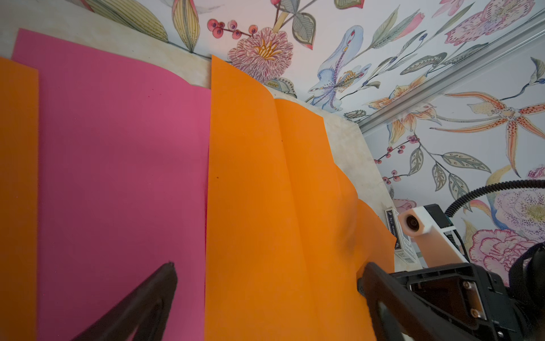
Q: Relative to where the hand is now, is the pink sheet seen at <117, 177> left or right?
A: Hmm, left.
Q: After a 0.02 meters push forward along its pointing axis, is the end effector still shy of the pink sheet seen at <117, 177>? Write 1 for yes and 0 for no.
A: 1
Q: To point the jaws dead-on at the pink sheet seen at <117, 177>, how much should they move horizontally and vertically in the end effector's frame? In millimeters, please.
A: The gripper should go 93 millimeters left and 30 millimeters up.
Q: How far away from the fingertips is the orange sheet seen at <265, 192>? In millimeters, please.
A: 103 millimeters.
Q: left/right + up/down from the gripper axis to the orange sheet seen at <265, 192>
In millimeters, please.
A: You'd move 4 millimeters left and 22 millimeters down.
